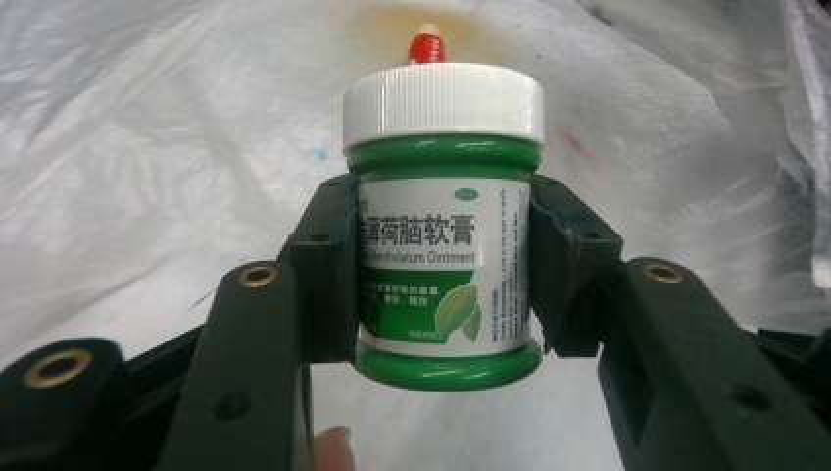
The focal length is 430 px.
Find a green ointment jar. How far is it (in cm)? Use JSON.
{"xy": [453, 97], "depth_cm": 7.3}
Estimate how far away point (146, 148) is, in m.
0.21
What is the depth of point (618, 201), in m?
0.23
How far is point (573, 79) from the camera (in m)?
0.29
